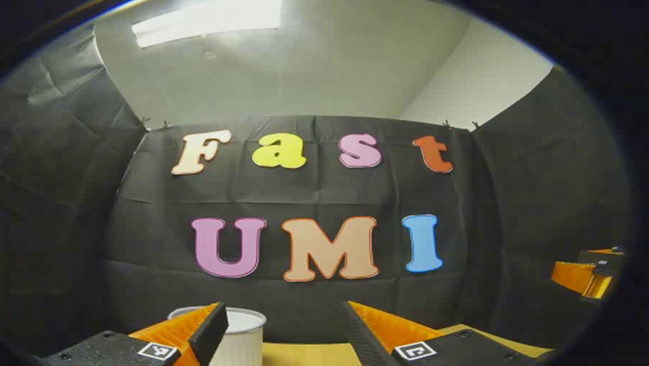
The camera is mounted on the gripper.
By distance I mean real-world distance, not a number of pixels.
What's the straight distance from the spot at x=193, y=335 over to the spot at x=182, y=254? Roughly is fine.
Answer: 25 in
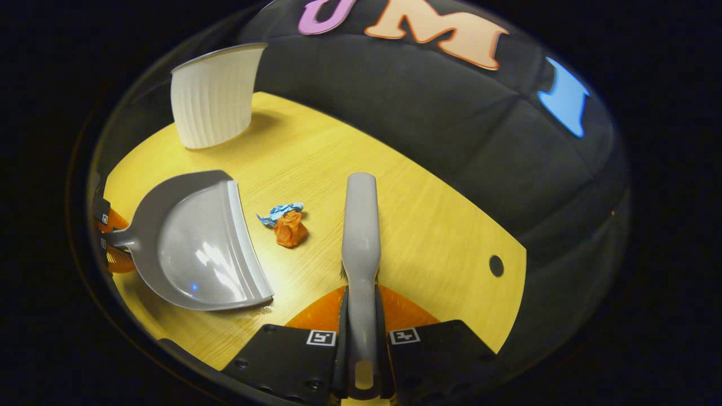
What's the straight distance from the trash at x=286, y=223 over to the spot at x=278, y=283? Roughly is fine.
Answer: 3 in
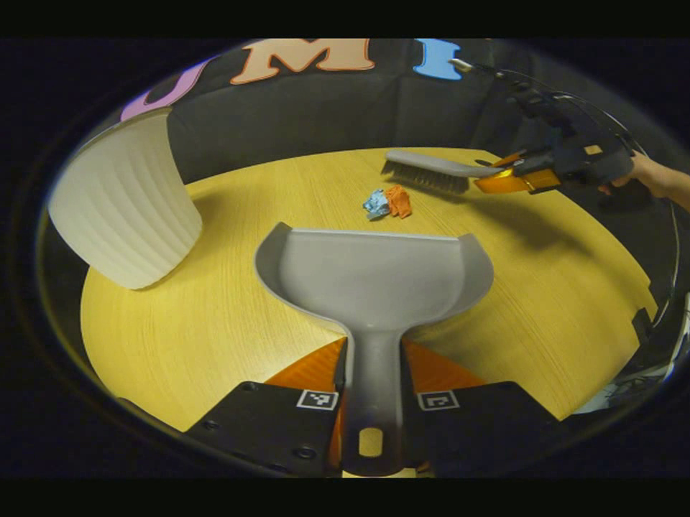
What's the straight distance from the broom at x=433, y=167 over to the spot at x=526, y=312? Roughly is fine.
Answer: 8 in
